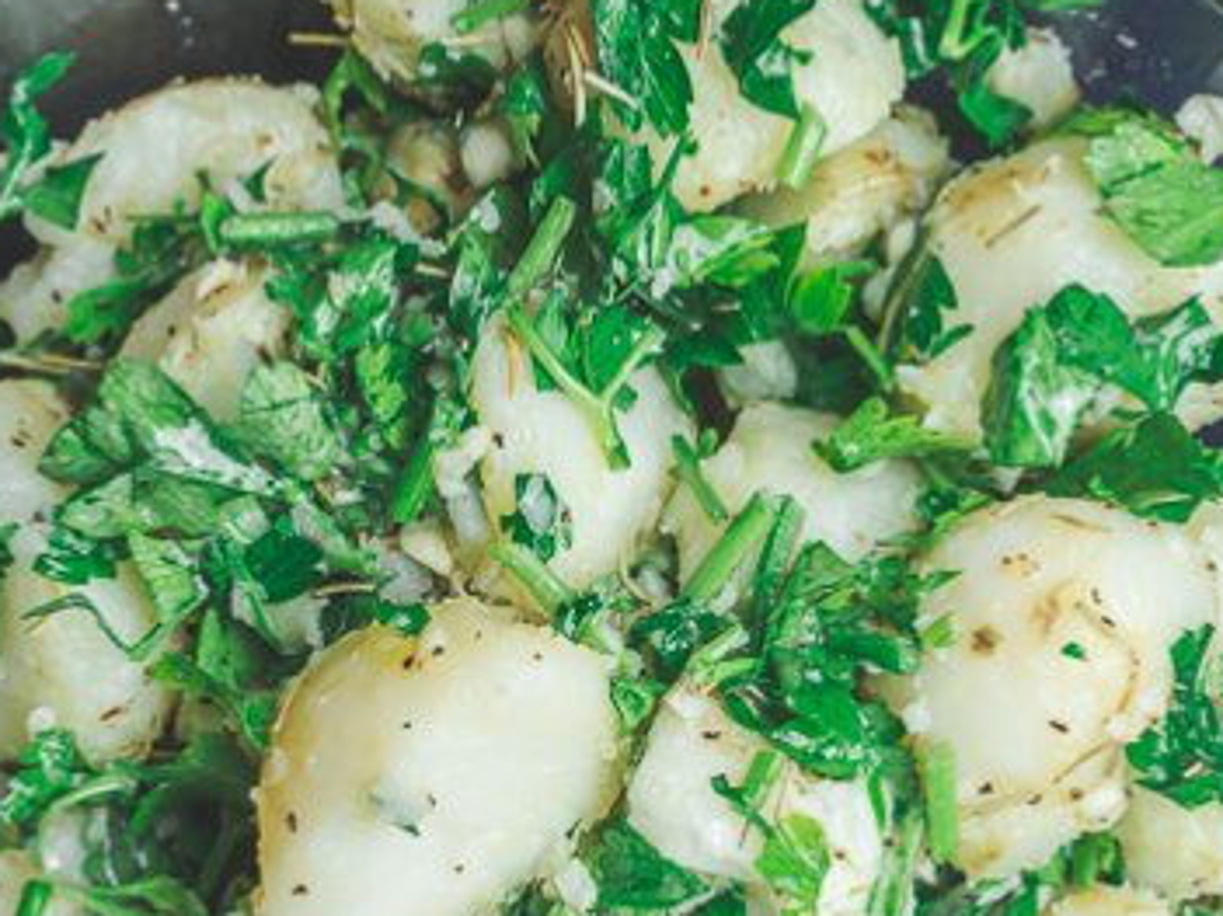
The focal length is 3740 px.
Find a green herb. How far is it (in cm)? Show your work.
Position in the image: (1092, 370)
Edges: (984, 409), (1221, 329)
Span in the image = sqrt((1221 - 984)**2 + (409 - 329)**2) = 250 px
Physical span ~ 3.0 cm
Distance = focal length * physical span / span in the image = 3740 * 3.0 / 250 = 44.9 cm
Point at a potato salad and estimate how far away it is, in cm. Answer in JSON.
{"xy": [611, 660], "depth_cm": 44.5}
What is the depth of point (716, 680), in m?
0.444
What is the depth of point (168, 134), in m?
0.476
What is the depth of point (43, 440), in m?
0.465
